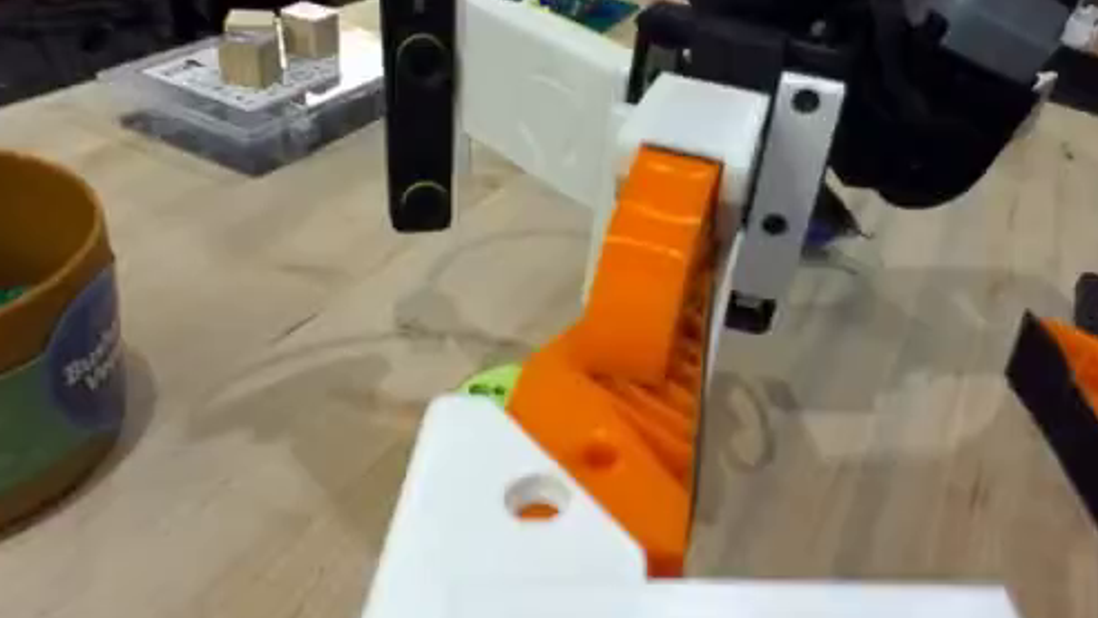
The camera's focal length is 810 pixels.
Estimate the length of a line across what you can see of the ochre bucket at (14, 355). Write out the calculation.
Physical size ≈ 13.7 cm
Edges: (30, 157), (30, 516)
Apparent size = 516 - 157 = 359 px
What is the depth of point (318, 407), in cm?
36.6
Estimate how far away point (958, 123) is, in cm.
30.5
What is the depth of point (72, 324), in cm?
27.7
